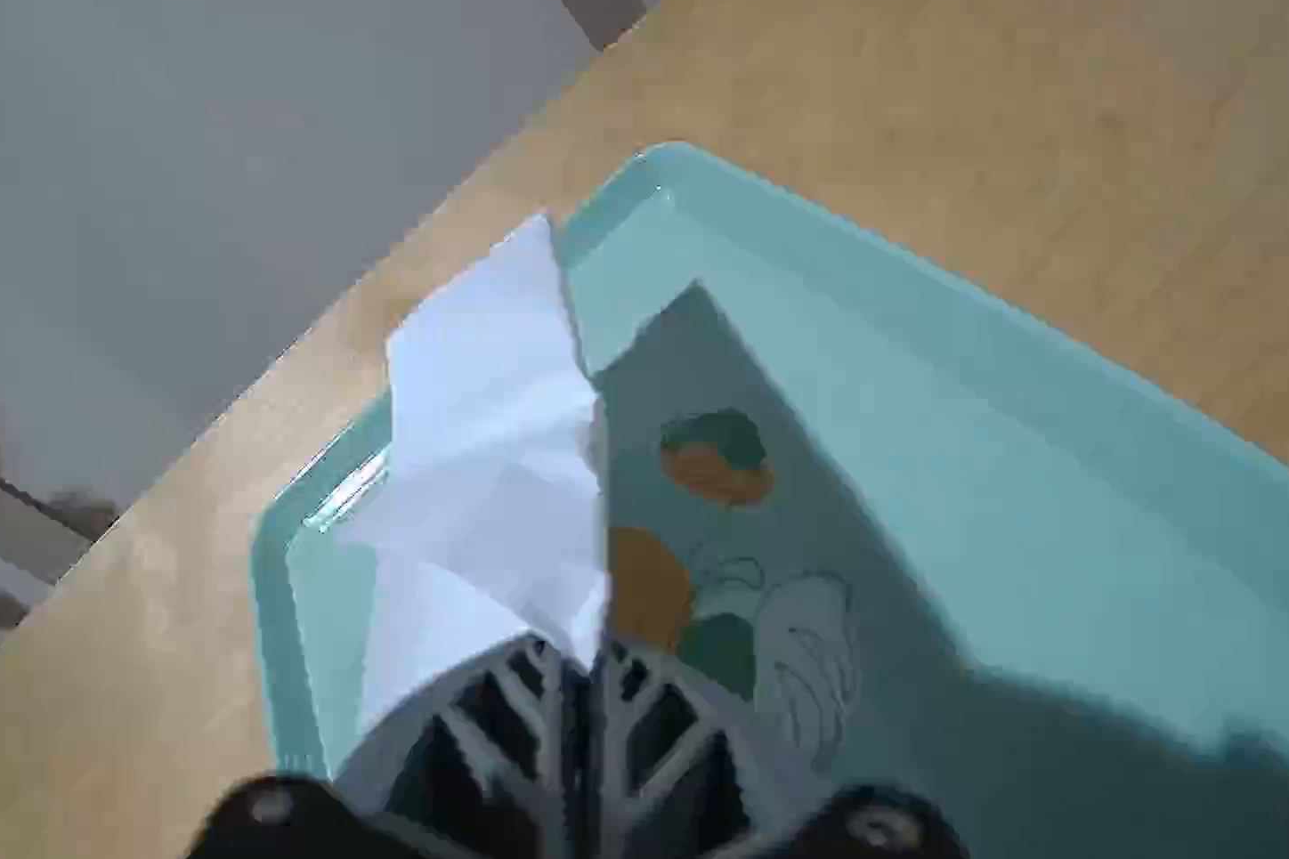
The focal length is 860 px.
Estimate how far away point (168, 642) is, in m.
0.38
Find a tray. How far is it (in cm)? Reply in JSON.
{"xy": [1258, 782], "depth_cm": 13.2}
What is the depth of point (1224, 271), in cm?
18.9
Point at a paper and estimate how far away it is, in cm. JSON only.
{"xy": [482, 524], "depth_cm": 15.3}
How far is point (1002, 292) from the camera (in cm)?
22.4
